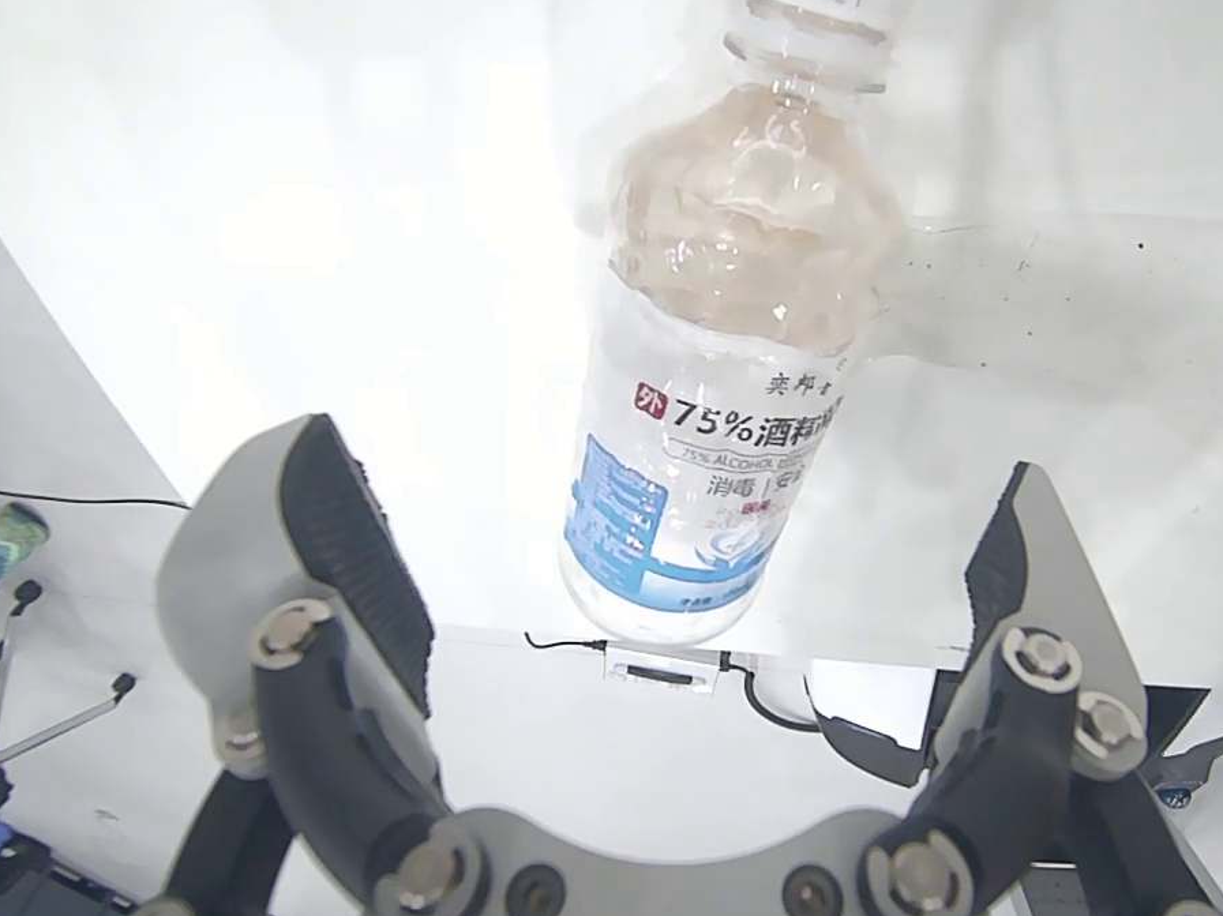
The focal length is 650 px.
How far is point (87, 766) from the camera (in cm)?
248.0
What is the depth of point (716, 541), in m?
0.162
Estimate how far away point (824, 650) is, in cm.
29.9
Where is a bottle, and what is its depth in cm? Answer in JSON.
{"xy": [756, 220], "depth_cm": 11.9}
